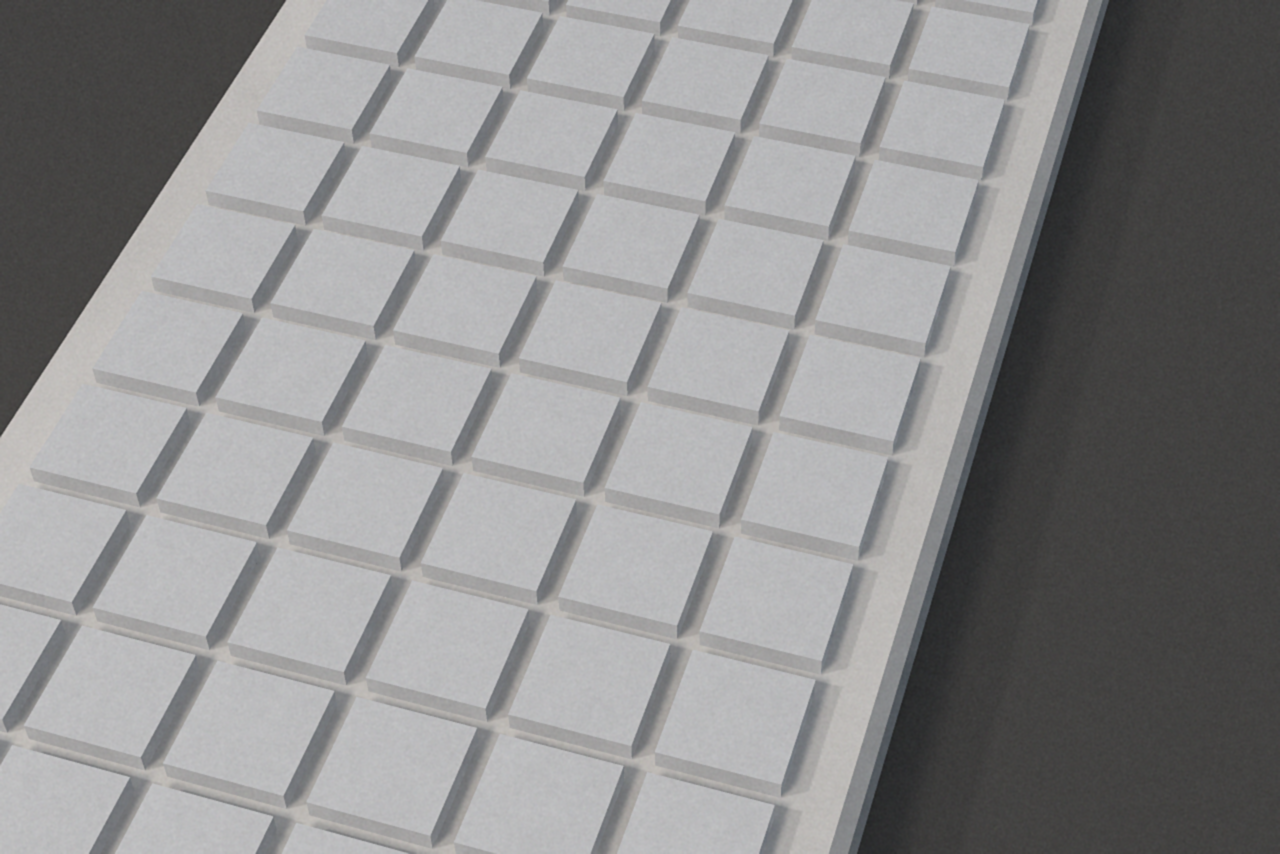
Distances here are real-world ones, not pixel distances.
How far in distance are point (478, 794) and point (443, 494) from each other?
0.050 meters

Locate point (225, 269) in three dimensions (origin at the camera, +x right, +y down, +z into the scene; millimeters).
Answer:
(-61, -23, 342)

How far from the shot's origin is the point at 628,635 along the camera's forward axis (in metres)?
0.297

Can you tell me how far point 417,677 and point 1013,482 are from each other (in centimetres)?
9.4

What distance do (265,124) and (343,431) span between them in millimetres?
68

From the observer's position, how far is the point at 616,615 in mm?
300

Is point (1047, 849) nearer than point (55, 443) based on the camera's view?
Yes

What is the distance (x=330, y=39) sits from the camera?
37.6 centimetres

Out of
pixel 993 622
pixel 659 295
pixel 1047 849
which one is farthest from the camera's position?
pixel 659 295

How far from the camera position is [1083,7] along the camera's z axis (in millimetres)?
382

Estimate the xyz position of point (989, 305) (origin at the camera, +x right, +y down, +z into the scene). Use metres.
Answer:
(0.050, -0.018, 0.338)

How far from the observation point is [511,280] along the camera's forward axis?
1.113ft

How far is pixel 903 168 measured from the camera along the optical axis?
353mm

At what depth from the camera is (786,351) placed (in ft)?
1.092

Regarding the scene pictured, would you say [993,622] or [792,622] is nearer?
[792,622]

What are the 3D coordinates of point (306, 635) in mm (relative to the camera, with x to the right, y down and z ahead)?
(-42, 27, 298)

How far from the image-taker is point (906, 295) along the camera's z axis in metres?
0.336

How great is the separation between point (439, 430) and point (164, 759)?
0.060m

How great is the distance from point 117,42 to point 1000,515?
0.177 meters

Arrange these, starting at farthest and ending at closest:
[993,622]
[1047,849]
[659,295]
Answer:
[659,295]
[993,622]
[1047,849]

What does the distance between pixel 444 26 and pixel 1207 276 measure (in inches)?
5.00

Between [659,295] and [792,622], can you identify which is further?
[659,295]

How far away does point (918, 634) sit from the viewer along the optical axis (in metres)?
0.310
